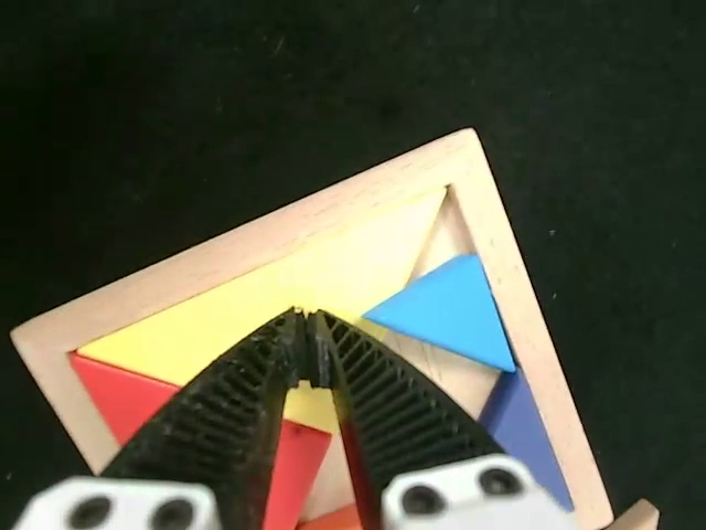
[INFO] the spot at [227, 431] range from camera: 88mm
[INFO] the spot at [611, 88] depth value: 128mm
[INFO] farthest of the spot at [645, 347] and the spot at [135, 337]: the spot at [645, 347]
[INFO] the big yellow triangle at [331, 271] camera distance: 125mm
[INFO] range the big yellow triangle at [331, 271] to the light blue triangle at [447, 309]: 31mm
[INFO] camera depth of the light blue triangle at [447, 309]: 127mm
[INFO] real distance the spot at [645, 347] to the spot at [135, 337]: 139mm
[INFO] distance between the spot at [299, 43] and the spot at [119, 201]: 57mm
